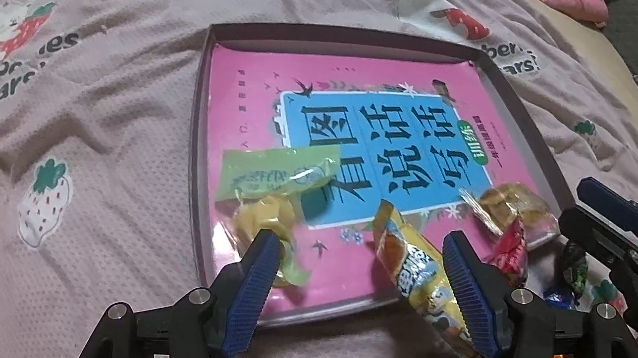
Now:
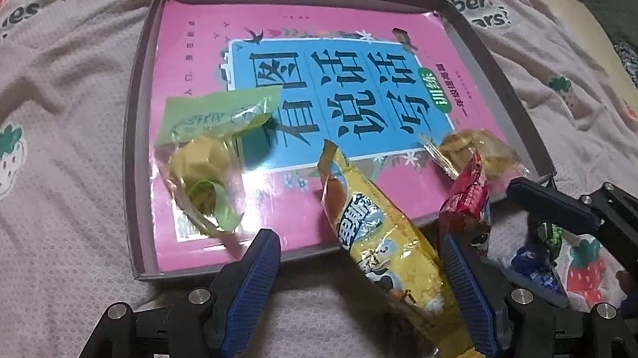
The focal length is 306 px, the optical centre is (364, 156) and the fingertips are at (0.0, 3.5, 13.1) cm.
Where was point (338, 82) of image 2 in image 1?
[386, 138]
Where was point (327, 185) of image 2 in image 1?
[384, 240]
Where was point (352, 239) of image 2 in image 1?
[411, 287]
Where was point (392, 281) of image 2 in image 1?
[448, 321]
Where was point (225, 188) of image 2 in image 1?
[291, 244]
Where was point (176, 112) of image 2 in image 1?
[235, 167]
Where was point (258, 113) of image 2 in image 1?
[321, 175]
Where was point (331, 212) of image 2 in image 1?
[389, 264]
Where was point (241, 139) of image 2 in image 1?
[301, 195]
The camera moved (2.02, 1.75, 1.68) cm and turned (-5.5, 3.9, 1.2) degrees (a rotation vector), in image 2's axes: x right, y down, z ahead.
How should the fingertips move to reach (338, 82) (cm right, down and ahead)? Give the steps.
In image 1: (386, 138)
Lens distortion: small
Without the rotation = (386, 138) rotated by (5.5, -3.9, -1.2) degrees = (365, 108)
Parallax in x = 365 − 338 = 27 px
Pixels from centre = 365 − 364 = 1 px
Depth = (focal length × move right − pixels from centre × move ahead) / parallax = (306 × 2.02 − 1 × 1.68) / 27 = (618.12 − 1.68) / 27 = 616.44 / 27 = 22.8 cm
Right of the camera = (x − centre x) × depth / focal length = (338 − 364) × 22.8 / 306 = -1.9 cm
Down from the camera = (y − centre y) × depth / focal length = (82 − 156) × 22.8 / 306 = -5.5 cm
From the fingertips = (right, down, depth) − fingertips = (-1.9, -5.5, 22.8) − (0.0, 3.5, 13.1) = (-1.9, -9.0, 9.7) cm
Between the fingers? no
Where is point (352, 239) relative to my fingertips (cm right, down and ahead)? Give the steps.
In image 1: (411, 287)
Lens distortion: too large to triangulate
Depth by eye ≈ 12.6 cm
Right of the camera = (x − centre x) × depth / focal length = (352 − 364) × 12.6 / 306 = -0.5 cm
Down from the camera = (y − centre y) × depth / focal length = (239 − 156) × 12.6 / 306 = 3.4 cm
From the fingertips = (right, down, depth) − fingertips = (-0.5, 3.4, 12.6) − (0.0, 3.5, 13.1) = (-0.5, -0.1, -0.5) cm
Between the fingers? yes
